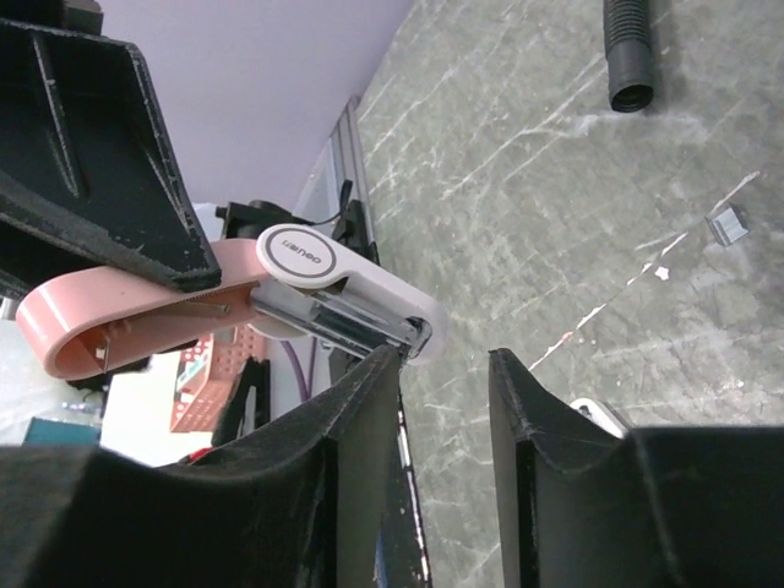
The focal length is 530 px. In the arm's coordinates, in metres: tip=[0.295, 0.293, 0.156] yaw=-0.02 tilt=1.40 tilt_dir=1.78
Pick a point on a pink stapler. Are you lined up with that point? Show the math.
Pink stapler: pixel (98, 319)
Going straight down, the gripper lands at: (726, 414)
Error right in the image: about -0.016 m
Error up in the image: about -0.001 m
Image right, in the arm's axes = (cos(yaw), sin(yaw)) = (cos(-0.02), sin(-0.02)) = (1.000, -0.020)
Image up, in the arm's axes = (-sin(yaw), cos(yaw)) = (0.020, 1.000)
Move = error right * image right + error up * image up = -0.016 * (1.000, -0.020) + (-0.001) * (0.020, 1.000) = (-0.016, -0.001) m
New position = tip + move = (0.295, 0.293) + (-0.016, -0.001) = (0.279, 0.292) m
Distance to move = sqrt((-0.016)^2 + (-0.001)^2) = 0.016 m
Lined up (within 0.02 m)? 0.016 < 0.02, so yes
